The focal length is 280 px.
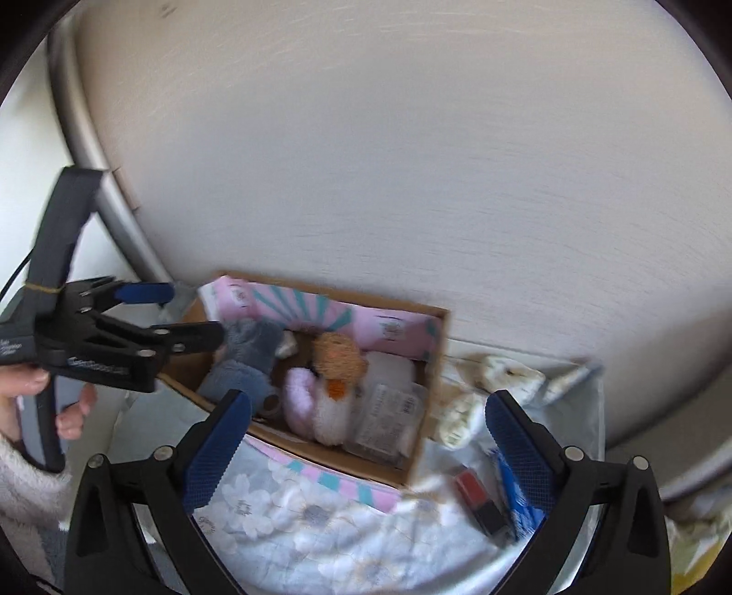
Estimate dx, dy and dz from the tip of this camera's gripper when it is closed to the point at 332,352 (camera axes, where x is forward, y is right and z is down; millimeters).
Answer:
(155, -36, 4)

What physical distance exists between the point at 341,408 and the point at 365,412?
0.025 m

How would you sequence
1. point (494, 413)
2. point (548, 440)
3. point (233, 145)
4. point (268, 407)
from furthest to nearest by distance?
point (268, 407) > point (233, 145) > point (494, 413) > point (548, 440)

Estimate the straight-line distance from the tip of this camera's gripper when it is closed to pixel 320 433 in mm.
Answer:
155

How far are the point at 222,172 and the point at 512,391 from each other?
1.272ft

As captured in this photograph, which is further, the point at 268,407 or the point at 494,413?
the point at 268,407

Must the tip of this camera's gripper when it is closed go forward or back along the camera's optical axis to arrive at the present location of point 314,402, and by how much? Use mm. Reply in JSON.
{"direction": "forward", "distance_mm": 149}

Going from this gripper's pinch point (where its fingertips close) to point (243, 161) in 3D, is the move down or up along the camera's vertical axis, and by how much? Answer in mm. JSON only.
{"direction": "up", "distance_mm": 181}

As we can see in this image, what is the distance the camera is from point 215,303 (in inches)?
14.05

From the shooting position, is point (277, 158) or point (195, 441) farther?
point (277, 158)

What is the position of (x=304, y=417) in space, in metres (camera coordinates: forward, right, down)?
(0.272, -0.065, 0.108)

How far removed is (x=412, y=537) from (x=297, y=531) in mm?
123

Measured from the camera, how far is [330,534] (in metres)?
0.227

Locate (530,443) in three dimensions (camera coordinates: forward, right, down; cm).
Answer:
(6.9, 5.0, 4.0)

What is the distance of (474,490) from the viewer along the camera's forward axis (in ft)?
0.746

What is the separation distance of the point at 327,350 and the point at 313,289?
83 millimetres

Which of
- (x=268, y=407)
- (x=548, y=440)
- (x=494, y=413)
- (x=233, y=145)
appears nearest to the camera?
(x=548, y=440)

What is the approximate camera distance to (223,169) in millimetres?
233

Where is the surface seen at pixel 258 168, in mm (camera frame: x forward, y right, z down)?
(224, -102, -135)

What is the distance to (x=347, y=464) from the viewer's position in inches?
7.98

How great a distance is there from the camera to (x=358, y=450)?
0.246 metres

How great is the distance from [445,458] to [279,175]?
331mm

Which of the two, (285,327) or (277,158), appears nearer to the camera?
(277,158)

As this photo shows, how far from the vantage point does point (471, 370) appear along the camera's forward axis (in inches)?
12.60

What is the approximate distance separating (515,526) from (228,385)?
0.335 meters

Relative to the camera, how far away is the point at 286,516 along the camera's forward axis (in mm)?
243

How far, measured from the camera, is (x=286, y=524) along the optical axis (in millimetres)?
236
